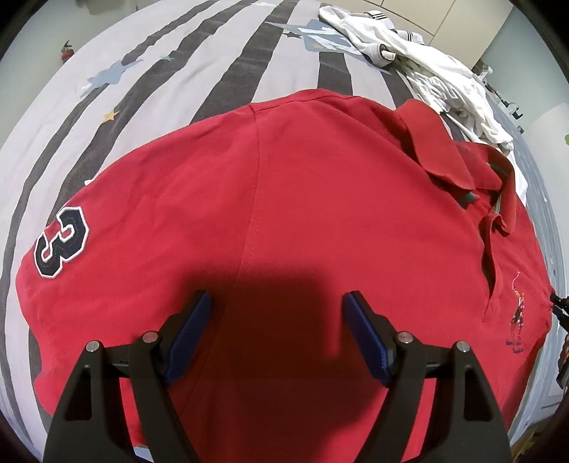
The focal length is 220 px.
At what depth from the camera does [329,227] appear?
0.400 feet

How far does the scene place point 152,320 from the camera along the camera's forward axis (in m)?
0.094

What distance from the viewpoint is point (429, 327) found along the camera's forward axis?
4.27 inches

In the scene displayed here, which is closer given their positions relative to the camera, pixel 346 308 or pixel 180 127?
pixel 346 308

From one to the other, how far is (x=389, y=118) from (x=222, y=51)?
0.678 ft

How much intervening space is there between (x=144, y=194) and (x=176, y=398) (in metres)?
0.123

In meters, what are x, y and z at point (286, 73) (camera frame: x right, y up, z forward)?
(0.009, 0.164, 0.184)

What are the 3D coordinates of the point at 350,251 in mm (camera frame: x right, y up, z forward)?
(41, -12, 119)

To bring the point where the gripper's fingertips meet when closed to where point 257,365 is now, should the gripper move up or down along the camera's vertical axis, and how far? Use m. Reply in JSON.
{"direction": "down", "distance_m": 0.033}

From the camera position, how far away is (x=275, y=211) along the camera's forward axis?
0.121m

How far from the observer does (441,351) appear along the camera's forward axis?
0.060m

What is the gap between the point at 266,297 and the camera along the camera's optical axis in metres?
0.107

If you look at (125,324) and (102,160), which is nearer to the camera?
(125,324)

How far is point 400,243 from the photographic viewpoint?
0.127 meters

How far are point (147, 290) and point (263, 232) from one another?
0.072m

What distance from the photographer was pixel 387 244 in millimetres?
125

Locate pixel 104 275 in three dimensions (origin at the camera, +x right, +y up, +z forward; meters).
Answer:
(-0.104, -0.027, 0.096)

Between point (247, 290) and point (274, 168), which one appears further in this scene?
point (274, 168)

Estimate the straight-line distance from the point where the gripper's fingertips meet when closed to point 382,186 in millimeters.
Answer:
100

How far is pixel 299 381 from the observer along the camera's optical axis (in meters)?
0.093

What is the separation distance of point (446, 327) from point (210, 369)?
15.7 cm

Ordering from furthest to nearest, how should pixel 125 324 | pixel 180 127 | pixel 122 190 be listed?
pixel 180 127
pixel 122 190
pixel 125 324

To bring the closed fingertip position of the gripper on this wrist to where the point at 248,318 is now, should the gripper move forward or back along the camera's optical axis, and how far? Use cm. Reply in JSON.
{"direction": "back", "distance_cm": 2.8}

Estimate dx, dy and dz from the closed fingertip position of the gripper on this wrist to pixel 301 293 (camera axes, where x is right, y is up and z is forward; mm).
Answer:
(12, 2, -21)

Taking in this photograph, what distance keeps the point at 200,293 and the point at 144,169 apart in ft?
0.299

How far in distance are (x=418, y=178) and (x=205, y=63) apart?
24.3cm

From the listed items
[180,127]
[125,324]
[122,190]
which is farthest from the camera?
[180,127]
